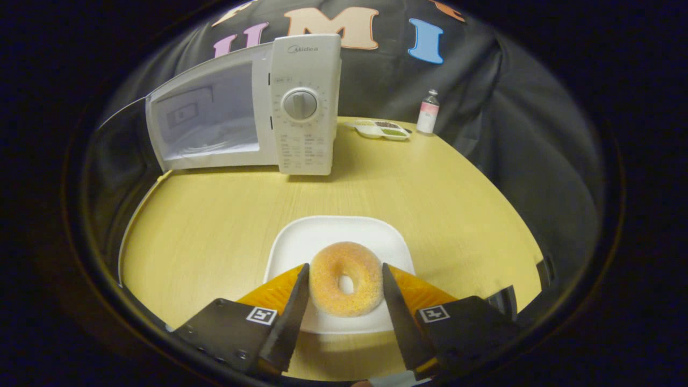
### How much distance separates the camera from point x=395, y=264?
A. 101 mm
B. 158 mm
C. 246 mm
B

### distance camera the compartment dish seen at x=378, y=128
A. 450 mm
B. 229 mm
A

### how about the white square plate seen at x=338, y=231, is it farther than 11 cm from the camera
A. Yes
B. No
A

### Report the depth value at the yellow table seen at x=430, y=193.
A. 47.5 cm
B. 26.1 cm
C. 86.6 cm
B

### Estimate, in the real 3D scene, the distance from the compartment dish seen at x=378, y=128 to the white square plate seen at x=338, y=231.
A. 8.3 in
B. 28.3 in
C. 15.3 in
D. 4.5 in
C

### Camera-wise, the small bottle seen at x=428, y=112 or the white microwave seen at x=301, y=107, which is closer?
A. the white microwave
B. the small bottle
A

